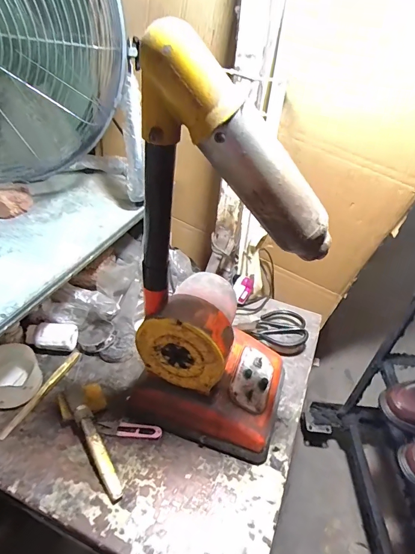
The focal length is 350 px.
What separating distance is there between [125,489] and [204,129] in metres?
0.483

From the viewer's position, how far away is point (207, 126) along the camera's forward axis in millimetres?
309

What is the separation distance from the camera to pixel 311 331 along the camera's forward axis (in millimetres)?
752

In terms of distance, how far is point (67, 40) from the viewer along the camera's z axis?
511mm

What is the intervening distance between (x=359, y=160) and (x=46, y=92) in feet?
1.836

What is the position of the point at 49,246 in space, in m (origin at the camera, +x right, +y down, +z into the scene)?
(-0.271, -0.052, 0.599)

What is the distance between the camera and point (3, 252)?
0.586 meters

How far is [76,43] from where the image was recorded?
1.699 ft

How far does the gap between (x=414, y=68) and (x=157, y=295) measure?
0.536 meters

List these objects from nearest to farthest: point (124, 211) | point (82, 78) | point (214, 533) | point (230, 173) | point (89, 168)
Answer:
point (230, 173) < point (214, 533) < point (82, 78) < point (124, 211) < point (89, 168)

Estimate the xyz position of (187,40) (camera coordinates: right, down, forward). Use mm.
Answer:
(-16, -195, 289)

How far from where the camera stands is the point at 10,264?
0.560m

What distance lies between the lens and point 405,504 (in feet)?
2.741

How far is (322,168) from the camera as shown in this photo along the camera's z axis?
686 mm

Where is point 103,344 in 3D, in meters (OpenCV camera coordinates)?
(-0.196, 0.127, 0.658)

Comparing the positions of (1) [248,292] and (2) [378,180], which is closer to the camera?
(2) [378,180]

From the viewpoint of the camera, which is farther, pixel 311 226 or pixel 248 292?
pixel 248 292

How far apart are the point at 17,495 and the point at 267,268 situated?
0.653 meters

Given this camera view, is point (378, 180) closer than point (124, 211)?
Yes

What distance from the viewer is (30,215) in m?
0.680

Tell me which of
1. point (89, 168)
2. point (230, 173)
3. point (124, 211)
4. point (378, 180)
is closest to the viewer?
point (230, 173)

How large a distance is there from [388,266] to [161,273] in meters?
0.890

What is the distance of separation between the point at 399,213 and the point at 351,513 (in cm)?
70.8
